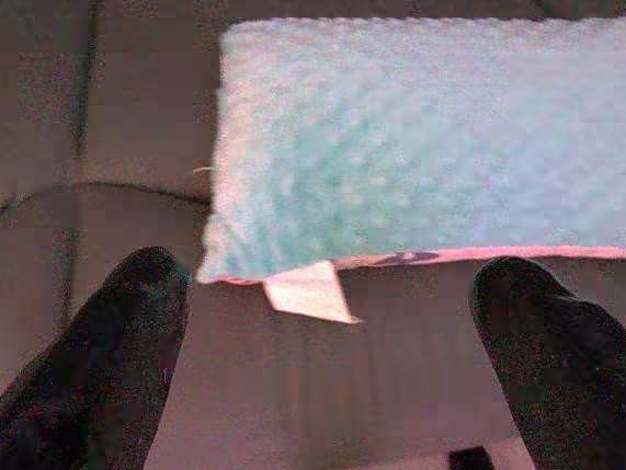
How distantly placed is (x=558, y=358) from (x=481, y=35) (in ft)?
1.030

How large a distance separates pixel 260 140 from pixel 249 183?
1.15 inches

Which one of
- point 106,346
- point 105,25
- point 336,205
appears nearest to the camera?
point 106,346

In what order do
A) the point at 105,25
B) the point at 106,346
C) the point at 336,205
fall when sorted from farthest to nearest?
the point at 105,25 → the point at 336,205 → the point at 106,346

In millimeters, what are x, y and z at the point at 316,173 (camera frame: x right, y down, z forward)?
(2, -37, 268)

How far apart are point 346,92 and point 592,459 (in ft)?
0.838

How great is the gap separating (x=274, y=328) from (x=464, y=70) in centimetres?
21.5

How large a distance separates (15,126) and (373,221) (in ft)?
1.055

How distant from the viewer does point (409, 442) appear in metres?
0.295

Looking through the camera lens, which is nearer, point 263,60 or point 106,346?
point 106,346

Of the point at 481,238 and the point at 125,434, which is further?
the point at 481,238

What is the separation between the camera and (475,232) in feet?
0.883

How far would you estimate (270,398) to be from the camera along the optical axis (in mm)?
285

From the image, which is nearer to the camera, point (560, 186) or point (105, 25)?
point (560, 186)

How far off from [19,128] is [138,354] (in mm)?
392

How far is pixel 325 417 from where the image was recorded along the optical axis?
288 millimetres

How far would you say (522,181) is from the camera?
0.903ft

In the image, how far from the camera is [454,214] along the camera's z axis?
10.61 inches

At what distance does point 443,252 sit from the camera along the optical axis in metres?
0.276

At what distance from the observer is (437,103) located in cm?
28.8

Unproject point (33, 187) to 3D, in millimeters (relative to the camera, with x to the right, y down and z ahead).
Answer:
(-226, -38, 353)

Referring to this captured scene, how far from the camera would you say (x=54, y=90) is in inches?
15.62

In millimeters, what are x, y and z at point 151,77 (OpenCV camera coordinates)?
(-149, -146, 409)
